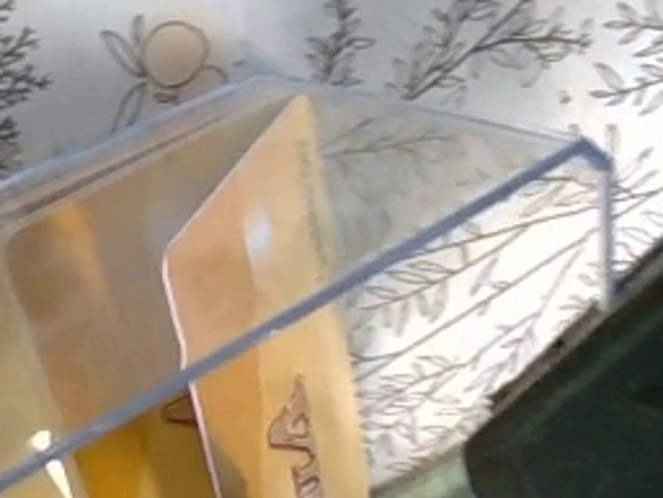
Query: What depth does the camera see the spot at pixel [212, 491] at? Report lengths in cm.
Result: About 15.5 centimeters
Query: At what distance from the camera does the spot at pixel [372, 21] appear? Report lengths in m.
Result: About 0.182 meters
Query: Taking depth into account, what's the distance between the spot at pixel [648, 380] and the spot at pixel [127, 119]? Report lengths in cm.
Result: About 8.6 centimeters
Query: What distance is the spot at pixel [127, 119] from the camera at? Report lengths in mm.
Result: About 171 millimeters
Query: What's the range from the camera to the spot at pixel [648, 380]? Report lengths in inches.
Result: About 5.2 inches
